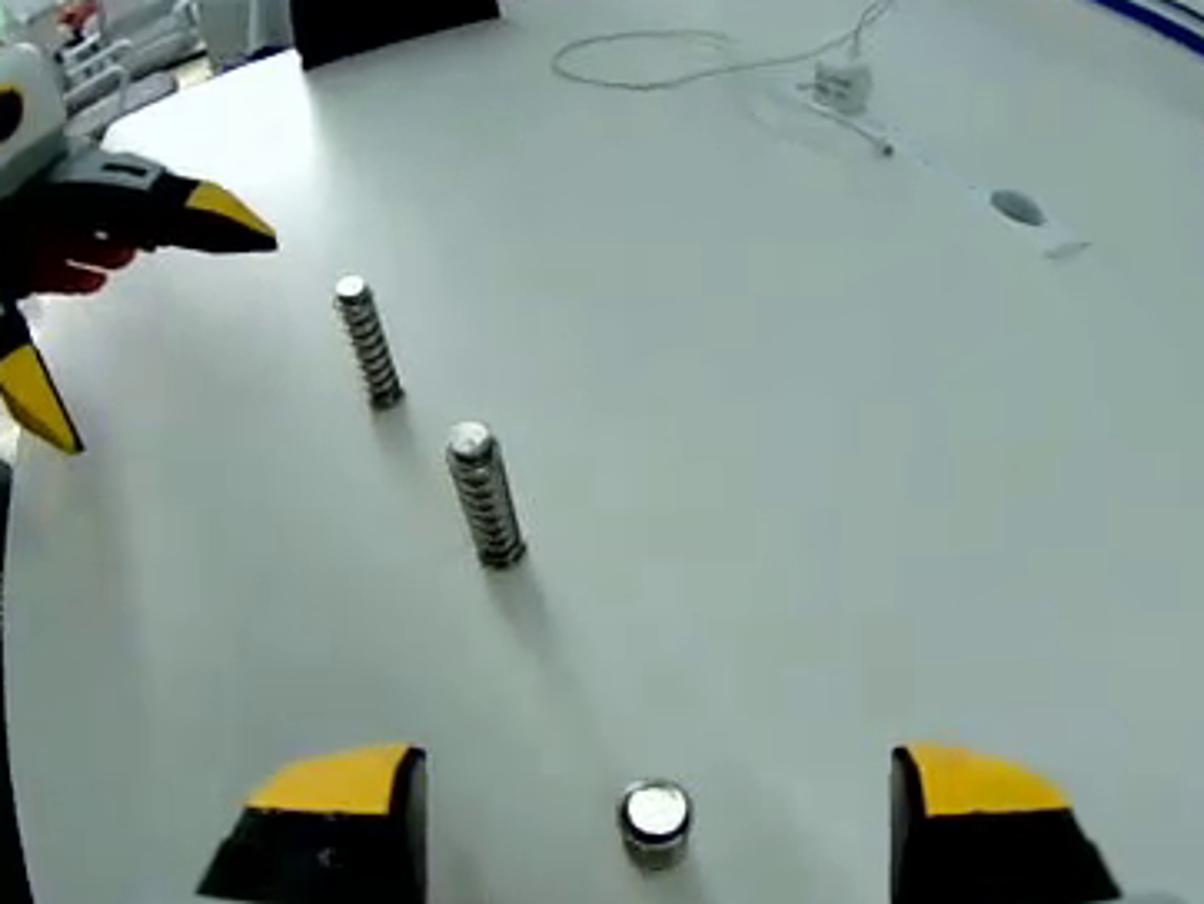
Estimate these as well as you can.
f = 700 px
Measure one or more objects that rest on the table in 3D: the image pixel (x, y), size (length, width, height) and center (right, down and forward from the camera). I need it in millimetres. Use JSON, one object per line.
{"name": "small silver metal cylinder", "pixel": [473, 456], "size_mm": [14, 11, 58], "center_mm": [-34, 16, 211]}

